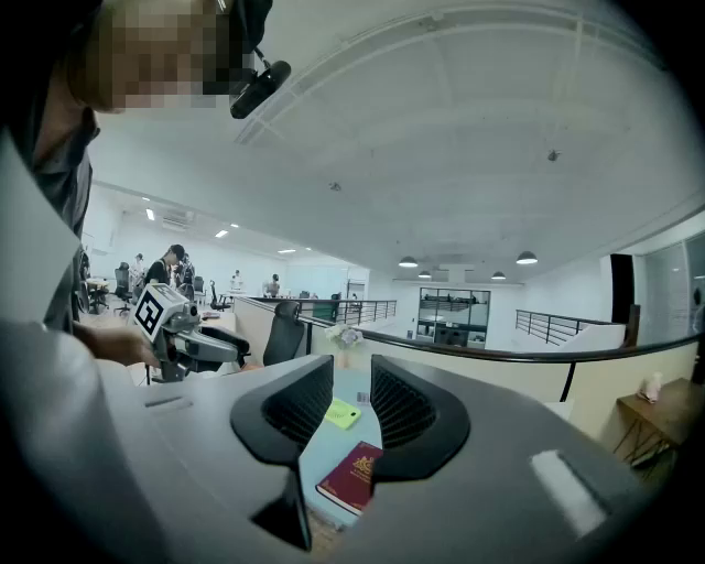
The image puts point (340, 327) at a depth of 1.10 m.
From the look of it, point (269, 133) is 1.93 m from the camera.
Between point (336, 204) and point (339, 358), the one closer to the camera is point (339, 358).
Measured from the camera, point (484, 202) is 3.12 m away.
